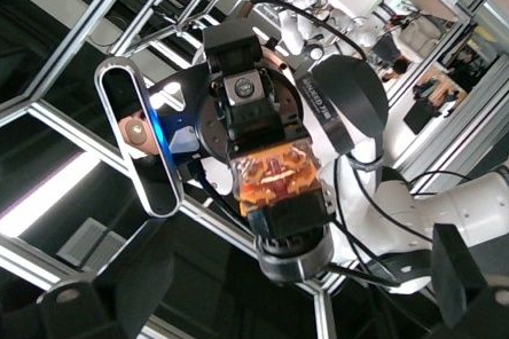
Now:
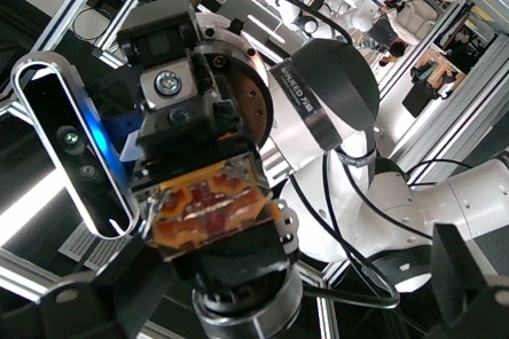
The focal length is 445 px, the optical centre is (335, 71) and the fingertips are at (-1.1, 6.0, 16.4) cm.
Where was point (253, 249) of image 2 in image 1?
[307, 208]
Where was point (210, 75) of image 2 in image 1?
[270, 83]
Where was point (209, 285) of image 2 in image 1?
[272, 233]
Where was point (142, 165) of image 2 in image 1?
[231, 143]
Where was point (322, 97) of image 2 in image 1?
[339, 107]
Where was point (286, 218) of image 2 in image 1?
[325, 191]
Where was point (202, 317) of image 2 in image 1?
[263, 257]
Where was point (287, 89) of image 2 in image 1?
[308, 99]
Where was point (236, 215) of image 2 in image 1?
[296, 182]
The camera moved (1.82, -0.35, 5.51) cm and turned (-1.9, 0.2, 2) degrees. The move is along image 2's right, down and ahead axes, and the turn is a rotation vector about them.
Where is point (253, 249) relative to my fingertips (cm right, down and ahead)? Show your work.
In image 1: (307, 208)
Lens distortion: small
Corrected for the turn = (307, 208) rotated by (1.9, -0.2, -2) degrees = (310, 193)
Shift in x = 310 − 253 = 57 px
Pixels from centre = 310 − 335 = -25 px
Depth = (focal length × move right − pixels from centre × move ahead) ÷ shift = (445 × 1.82 − (-25) × 5.51) ÷ 57 = (809.9 − (-137.75)) ÷ 57 = 947.65 ÷ 57 = 16.6 cm
Right of the camera = (x − centre x) × depth ÷ focal length = (253 − 335) × 16.6 ÷ 445 = -3.1 cm
Down from the camera = (y − centre y) × depth ÷ focal length = (249 − 71) × 16.6 ÷ 445 = 6.6 cm
Offset = (right, down, depth) − fingertips = (-3.1, 6.6, 16.6) − (-1.1, 6.0, 16.4) = (-2.0, 0.6, 0.2) cm
Would the fingertips close on that exact spot? maybe
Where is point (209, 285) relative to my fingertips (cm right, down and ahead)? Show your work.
In image 1: (272, 233)
Lens distortion: small
Corrected for the turn = (272, 233) rotated by (1.9, -0.2, -2) degrees = (277, 219)
Shift in x = 277 − 209 = 68 px
Pixels from centre = 277 − 335 = -58 px
Depth = (focal length × move right − pixels from centre × move ahead) ÷ shift = (445 × 1.82 − (-58) × 5.51) ÷ 68 = (809.9 − (-319.58)) ÷ 68 = 1129.48 ÷ 68 = 16.6 cm
Right of the camera = (x − centre x) × depth ÷ focal length = (209 − 335) × 16.6 ÷ 445 = -4.7 cm
Down from the camera = (y − centre y) × depth ÷ focal length = (285 − 71) × 16.6 ÷ 445 = 8.0 cm
Offset = (right, down, depth) − fingertips = (-4.7, 8.0, 16.6) − (-1.1, 6.0, 16.4) = (-3.6, 2.0, 0.2) cm
Would the fingertips close on that exact spot? no
